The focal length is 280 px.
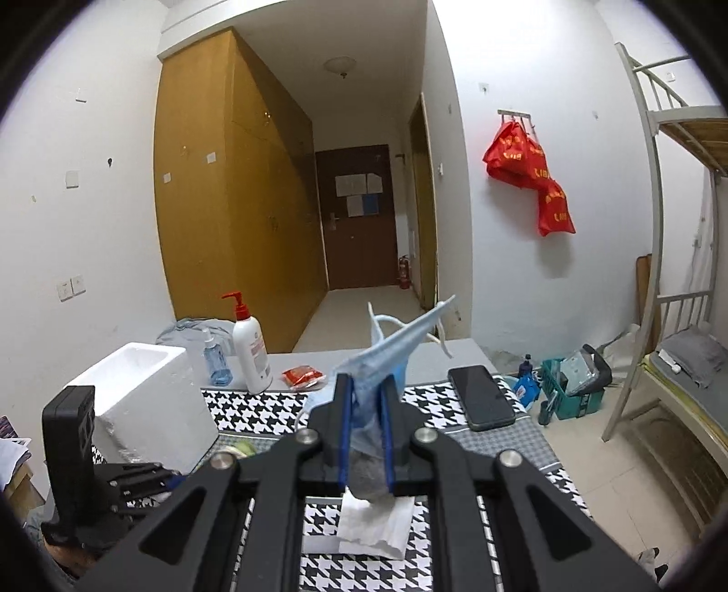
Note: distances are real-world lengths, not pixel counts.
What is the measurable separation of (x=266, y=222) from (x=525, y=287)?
69.59 inches

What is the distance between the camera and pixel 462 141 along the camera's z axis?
3.749ft

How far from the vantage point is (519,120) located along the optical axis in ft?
3.348

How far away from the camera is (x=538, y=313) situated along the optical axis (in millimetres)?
1350

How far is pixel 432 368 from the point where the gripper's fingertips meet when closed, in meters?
0.436

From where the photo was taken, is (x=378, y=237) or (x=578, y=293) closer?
(x=578, y=293)

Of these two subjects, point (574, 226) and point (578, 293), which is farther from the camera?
point (578, 293)

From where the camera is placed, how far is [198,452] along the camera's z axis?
0.323m

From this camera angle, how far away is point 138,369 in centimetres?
35.9

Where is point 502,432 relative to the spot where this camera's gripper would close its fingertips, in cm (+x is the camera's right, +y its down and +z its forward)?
(19.9, 14.1, 21.3)

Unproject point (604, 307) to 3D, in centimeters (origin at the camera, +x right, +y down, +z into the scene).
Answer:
(155.7, -2.0, 130.7)

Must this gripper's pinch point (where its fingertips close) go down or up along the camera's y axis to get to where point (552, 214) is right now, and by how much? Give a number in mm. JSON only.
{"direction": "up", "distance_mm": 509}

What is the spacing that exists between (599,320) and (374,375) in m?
1.960

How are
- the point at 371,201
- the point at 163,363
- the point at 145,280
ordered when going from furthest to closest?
the point at 371,201 → the point at 145,280 → the point at 163,363

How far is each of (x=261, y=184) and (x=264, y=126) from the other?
523 millimetres

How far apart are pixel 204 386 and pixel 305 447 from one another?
23.00 inches

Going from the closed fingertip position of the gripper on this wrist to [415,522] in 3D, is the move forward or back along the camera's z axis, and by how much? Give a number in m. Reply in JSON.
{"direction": "forward", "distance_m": 0.105}

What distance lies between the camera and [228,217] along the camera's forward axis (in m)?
1.362

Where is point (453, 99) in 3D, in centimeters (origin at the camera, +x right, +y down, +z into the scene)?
(46.2, -109.5, 109.2)

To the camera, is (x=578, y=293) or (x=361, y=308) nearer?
(x=578, y=293)

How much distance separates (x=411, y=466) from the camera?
0.069 metres

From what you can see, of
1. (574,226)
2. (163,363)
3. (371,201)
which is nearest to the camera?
(163,363)

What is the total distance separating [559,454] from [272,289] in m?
2.095

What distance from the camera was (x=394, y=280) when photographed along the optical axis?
4014mm

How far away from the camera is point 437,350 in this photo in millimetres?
598

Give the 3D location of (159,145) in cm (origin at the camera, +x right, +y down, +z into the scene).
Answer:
(-132.4, -106.3, 119.3)

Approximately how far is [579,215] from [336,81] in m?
2.601
